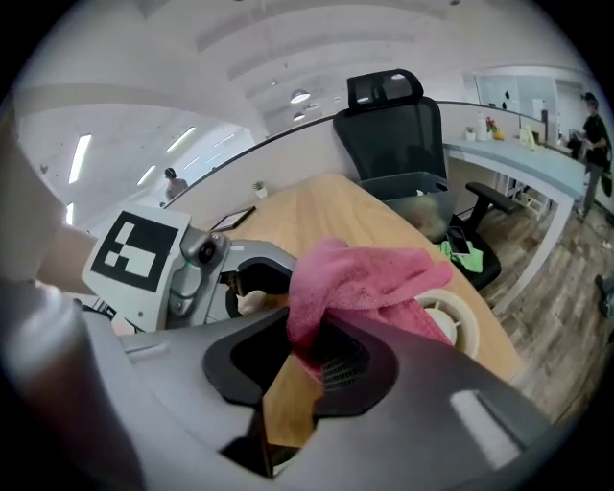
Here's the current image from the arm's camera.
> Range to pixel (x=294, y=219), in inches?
approx. 15.1 inches
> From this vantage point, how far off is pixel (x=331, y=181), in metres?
approx. 0.536 metres
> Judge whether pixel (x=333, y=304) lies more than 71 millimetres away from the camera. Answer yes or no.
yes
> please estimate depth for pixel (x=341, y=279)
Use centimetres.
approx. 10.3 centimetres
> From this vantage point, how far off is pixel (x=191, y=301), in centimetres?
approx. 8.9 centimetres
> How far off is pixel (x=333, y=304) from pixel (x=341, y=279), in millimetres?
approx. 19 millimetres
